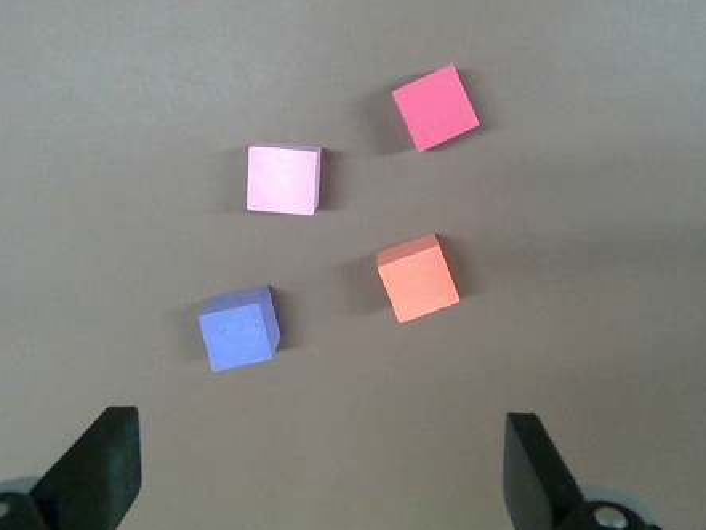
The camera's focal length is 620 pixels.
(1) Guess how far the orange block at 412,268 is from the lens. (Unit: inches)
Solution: 23.1 inches, roughly.
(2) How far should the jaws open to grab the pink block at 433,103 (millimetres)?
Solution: Roughly 59 millimetres.
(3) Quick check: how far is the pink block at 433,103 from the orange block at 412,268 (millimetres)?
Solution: About 154 millimetres.
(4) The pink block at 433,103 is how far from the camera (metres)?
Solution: That's 0.557 metres.
